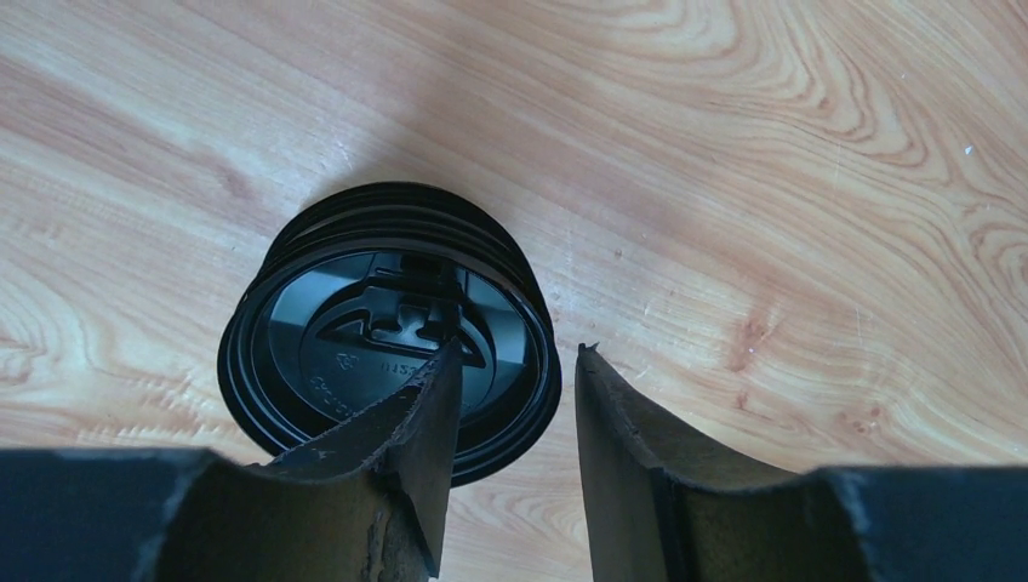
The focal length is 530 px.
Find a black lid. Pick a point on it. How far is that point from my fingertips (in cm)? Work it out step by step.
Where the fingertips would meet: at (518, 357), depth: about 14.9 cm
Black lid: at (394, 273), depth: about 13.4 cm
Ahead = object depth - fingertip depth = 13.4 - 14.9 = -1.5 cm
Right of the fingertips: about -3.2 cm
Down from the fingertips: about -2.3 cm
Total distance = sqrt(ahead^2 + right^2 + down^2) = sqrt((-1.5)^2 + (-3.2)^2 + (-2.3)^2) = 4.2 cm
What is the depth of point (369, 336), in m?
0.140
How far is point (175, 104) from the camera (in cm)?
15.8
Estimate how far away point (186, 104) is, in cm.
15.8
